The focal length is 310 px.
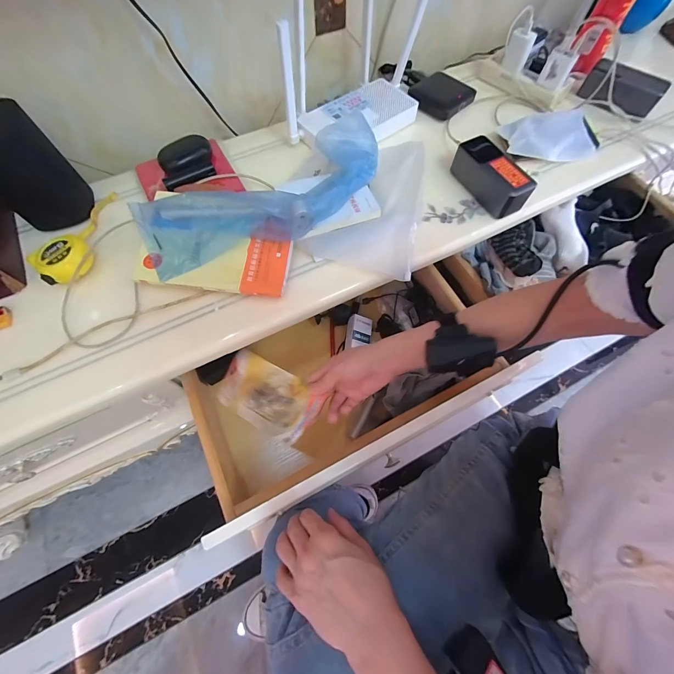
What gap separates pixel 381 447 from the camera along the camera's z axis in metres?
0.406

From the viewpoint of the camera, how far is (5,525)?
64.2cm

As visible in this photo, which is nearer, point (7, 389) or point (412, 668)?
point (412, 668)

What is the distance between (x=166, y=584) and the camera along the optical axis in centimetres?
70.5

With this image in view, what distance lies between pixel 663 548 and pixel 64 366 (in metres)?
0.578

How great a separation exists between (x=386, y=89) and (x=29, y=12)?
53.3 cm

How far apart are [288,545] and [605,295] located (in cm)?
36.3

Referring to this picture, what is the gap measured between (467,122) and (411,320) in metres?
0.408

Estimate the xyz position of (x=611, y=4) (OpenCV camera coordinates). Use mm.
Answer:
(503, -610, 571)

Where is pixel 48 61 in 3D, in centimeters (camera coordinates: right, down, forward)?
(-41.8, -39.9, 45.2)

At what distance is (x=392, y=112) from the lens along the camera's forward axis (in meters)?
0.573

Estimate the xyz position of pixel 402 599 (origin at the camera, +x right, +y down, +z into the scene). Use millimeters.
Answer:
(57, 228, 271)

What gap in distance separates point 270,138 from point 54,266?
16.22 inches

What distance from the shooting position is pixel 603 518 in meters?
0.189

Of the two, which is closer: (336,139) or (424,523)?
(424,523)

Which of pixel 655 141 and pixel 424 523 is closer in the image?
pixel 424 523

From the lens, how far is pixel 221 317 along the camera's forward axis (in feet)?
1.412

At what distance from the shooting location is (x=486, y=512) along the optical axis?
0.319m

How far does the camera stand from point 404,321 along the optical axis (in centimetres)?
56.6

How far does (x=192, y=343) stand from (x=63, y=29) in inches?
18.49

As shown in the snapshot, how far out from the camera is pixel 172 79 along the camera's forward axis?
0.517 meters

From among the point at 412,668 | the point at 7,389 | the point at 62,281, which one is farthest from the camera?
the point at 62,281

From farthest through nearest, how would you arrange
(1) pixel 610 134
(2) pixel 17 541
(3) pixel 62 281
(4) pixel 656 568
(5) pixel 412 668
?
1. (2) pixel 17 541
2. (1) pixel 610 134
3. (3) pixel 62 281
4. (5) pixel 412 668
5. (4) pixel 656 568
